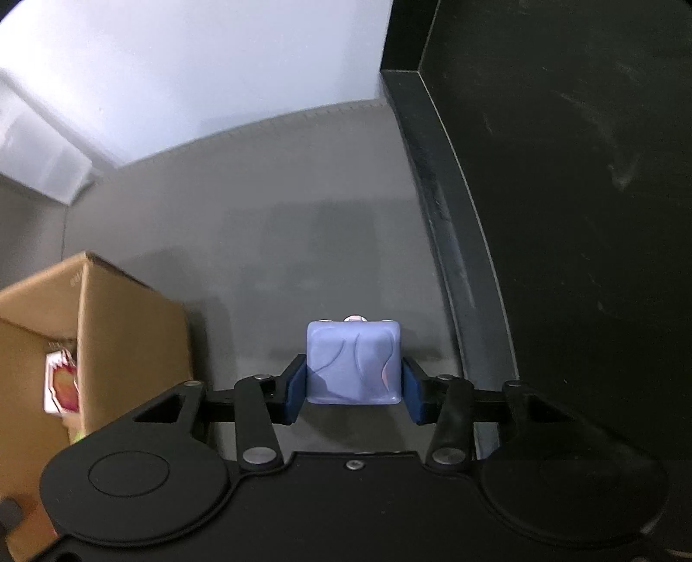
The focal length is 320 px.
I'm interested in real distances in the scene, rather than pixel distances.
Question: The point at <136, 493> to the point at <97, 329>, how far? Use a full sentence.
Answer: The actual distance between the point at <136, 493> and the point at <97, 329> is close to 0.098 m.

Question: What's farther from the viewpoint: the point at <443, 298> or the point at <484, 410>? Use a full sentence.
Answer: Seen from the camera, of the point at <443, 298> and the point at <484, 410> the further one is the point at <443, 298>.

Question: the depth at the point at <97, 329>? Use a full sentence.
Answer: The distance between the lens and the point at <97, 329> is 0.102 m.

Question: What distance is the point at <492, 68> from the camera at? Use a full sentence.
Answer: The point at <492, 68> has a depth from the camera of 0.127 m.

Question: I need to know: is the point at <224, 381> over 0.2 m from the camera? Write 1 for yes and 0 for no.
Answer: 0

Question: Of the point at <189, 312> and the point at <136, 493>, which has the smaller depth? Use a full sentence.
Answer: Of the point at <189, 312> and the point at <136, 493>, nearest the camera position is the point at <136, 493>.

